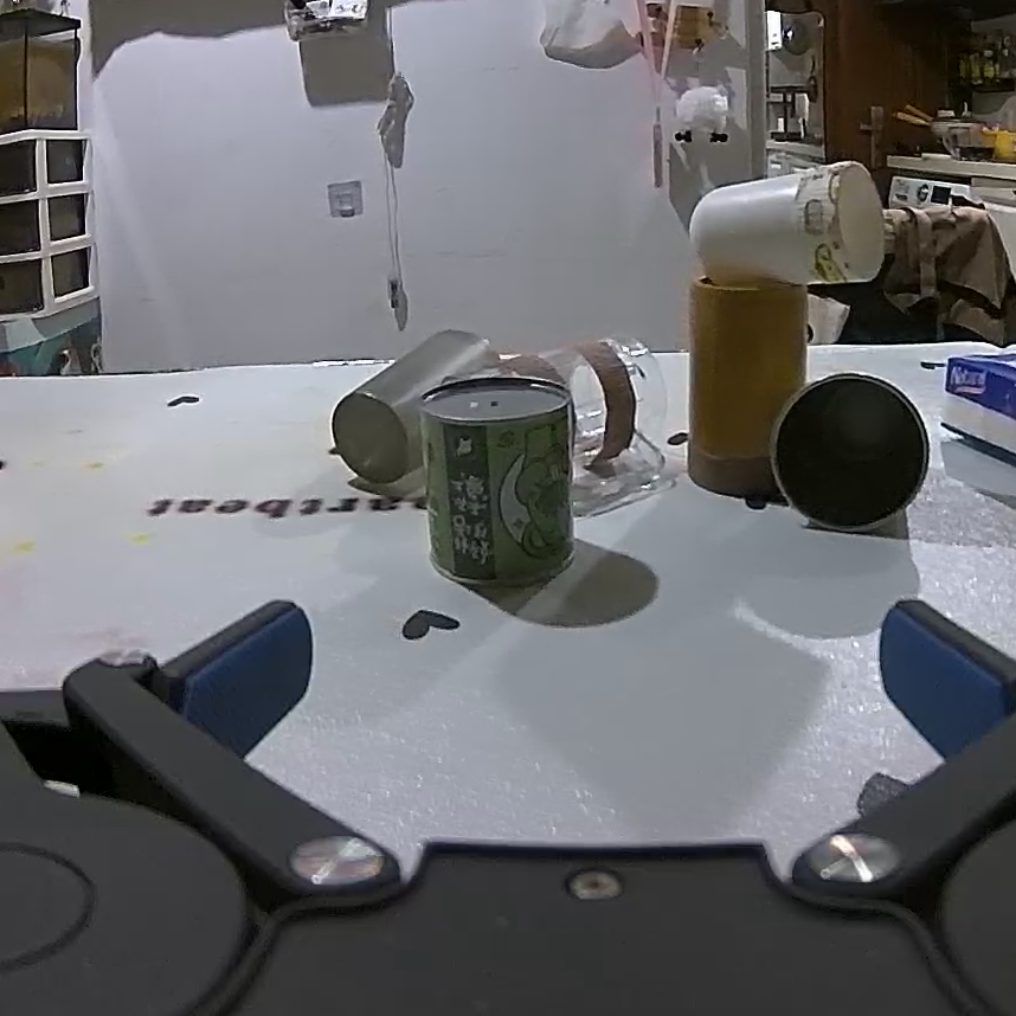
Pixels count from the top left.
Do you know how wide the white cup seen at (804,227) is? 56 millimeters
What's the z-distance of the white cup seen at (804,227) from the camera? 426 millimeters
